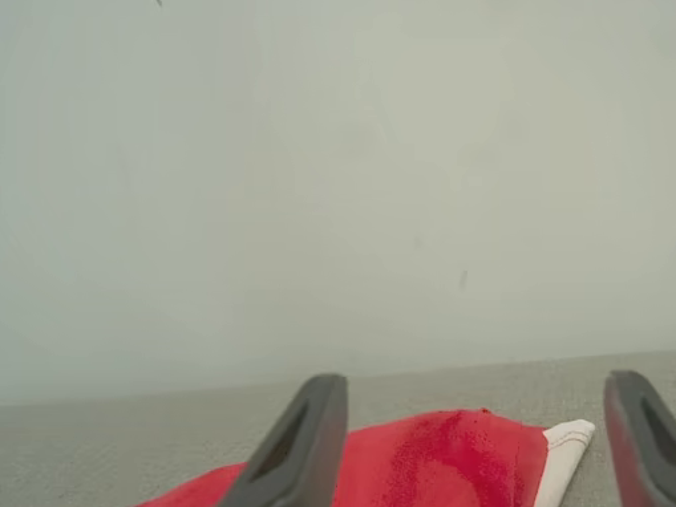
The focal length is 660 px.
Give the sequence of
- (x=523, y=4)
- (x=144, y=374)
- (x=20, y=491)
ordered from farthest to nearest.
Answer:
(x=144, y=374) → (x=523, y=4) → (x=20, y=491)

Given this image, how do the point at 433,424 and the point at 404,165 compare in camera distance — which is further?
the point at 404,165

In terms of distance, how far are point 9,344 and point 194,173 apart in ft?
0.933

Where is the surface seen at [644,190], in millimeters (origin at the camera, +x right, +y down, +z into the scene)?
(220, -48, 444)

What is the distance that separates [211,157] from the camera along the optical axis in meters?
0.548

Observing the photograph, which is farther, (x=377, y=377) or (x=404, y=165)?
(x=404, y=165)

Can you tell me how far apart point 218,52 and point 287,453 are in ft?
1.512

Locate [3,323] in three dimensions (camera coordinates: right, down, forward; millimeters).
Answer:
(-305, 68, 687)

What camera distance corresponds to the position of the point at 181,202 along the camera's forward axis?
1.878ft

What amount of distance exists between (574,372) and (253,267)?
0.305 meters

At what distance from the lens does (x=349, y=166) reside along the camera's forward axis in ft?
1.683

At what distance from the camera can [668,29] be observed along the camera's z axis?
0.402 metres

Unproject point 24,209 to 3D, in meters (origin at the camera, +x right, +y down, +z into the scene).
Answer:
(-0.256, -0.034, 0.625)

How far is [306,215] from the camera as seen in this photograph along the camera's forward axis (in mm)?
542

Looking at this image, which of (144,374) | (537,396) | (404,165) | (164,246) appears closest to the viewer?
(537,396)

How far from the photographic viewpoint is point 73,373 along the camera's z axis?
68.6 centimetres

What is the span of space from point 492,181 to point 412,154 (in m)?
0.062

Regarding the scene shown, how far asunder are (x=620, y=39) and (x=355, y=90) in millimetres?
188

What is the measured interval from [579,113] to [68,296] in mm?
473

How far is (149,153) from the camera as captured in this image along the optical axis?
564 mm

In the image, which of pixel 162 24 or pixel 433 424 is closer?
pixel 433 424

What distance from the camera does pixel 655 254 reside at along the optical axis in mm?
458

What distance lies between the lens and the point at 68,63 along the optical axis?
556 mm
